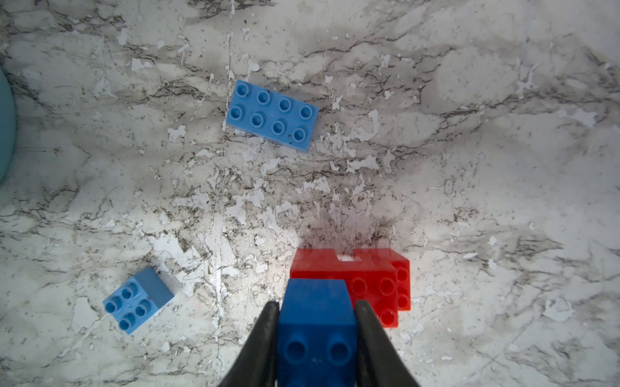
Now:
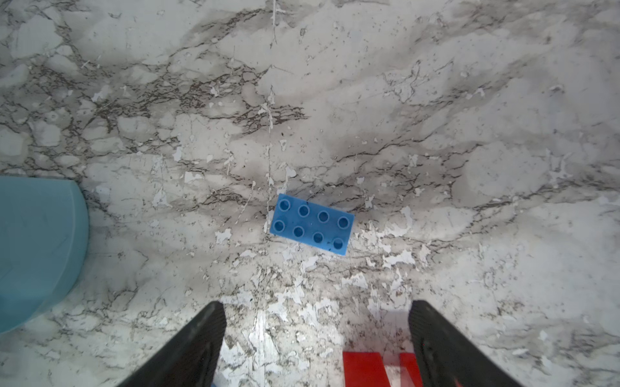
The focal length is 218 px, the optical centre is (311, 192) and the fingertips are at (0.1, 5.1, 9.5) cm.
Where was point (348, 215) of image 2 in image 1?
[311, 105]
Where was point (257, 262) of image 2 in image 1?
[214, 162]
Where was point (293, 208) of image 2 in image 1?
[251, 94]
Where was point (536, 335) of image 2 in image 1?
[486, 240]
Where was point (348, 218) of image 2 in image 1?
[311, 108]
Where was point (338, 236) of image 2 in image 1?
[299, 127]
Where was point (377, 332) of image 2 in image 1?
[337, 236]
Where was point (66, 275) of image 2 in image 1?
out of view
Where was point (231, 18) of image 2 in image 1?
out of view
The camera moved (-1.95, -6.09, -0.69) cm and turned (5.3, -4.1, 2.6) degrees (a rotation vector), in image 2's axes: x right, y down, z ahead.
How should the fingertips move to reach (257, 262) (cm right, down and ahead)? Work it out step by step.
Same point in image 1: (214, 162)
Lens distortion: small, but non-square pixels can throw off triangulation
Estimated depth: about 19.5 cm
Right of the camera: about -4.9 cm
Down from the camera: about 5.8 cm
From the fingertips = (right, down, depth) - fingertips = (-4.9, 5.8, 19.5) - (0.1, 5.1, 9.5) = (-5.0, 0.7, 10.0) cm
Would closing now pinch that exact spot? no
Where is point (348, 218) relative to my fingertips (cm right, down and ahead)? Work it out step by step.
Same point in image 1: (311, 108)
Lens distortion: small, but non-square pixels can throw off triangulation
Estimated depth: about 17.3 cm
Right of the camera: about 3.0 cm
Down from the camera: about 1.9 cm
From the fingertips = (right, down, depth) - fingertips = (3.0, 1.9, 17.3) - (0.1, 5.1, 9.5) = (2.9, -3.2, 7.8) cm
Would closing now pinch that exact spot? no
